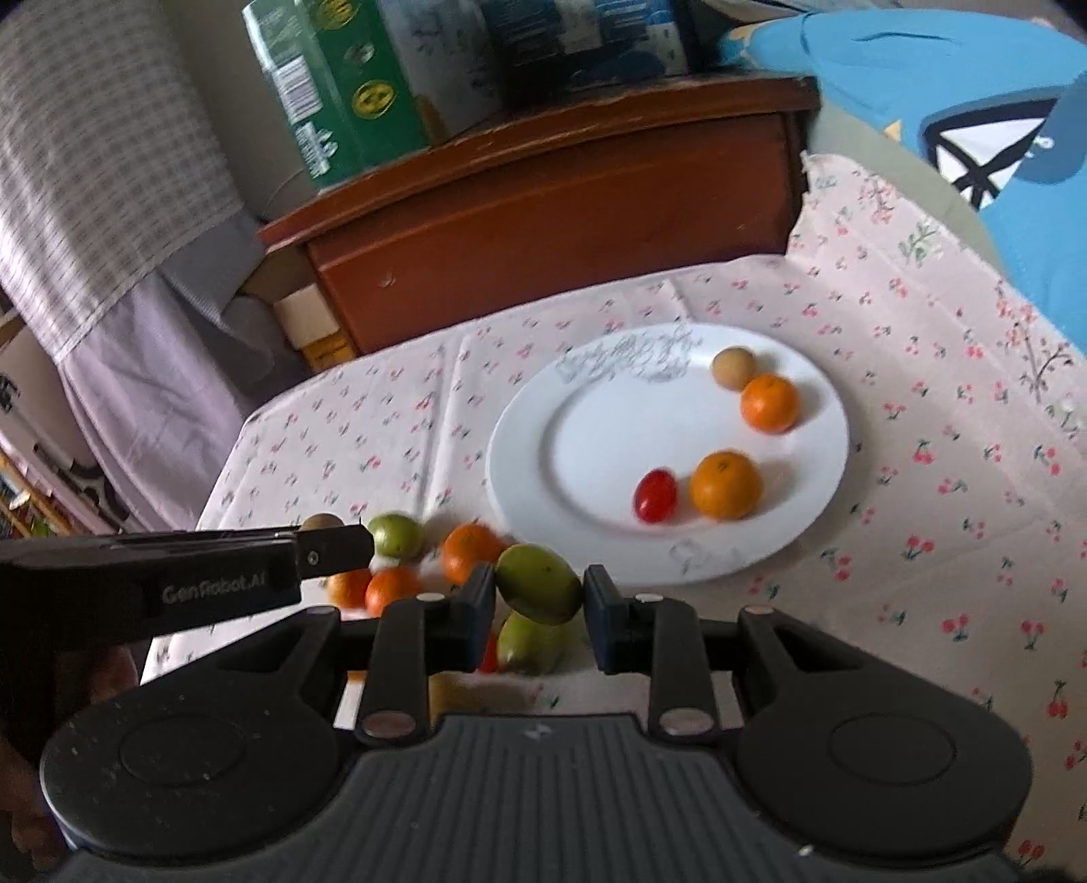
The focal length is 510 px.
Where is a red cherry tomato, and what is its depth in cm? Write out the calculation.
Pixel: (655, 495)
Opposite edges: (654, 469), (657, 524)
Size in the image = √((657 - 654)² + (524 - 469)²) = 55 px
True size ≈ 2.6 cm
Distance = focal length × true size / size in the image = 510 × 2.6 / 55 = 24.1 cm
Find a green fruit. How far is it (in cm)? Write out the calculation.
Pixel: (539, 582)
Opposite edges: (520, 613), (557, 554)
Size in the image = √((557 - 520)² + (613 - 554)²) = 70 px
True size ≈ 2.0 cm
Distance = focal length × true size / size in the image = 510 × 2.0 / 70 = 14.6 cm
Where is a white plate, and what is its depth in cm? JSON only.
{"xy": [583, 435], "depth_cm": 30.1}
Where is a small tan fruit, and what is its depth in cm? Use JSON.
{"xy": [734, 367], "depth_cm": 27.6}
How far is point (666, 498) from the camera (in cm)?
23.2
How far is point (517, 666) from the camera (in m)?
0.193
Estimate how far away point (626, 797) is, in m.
0.044
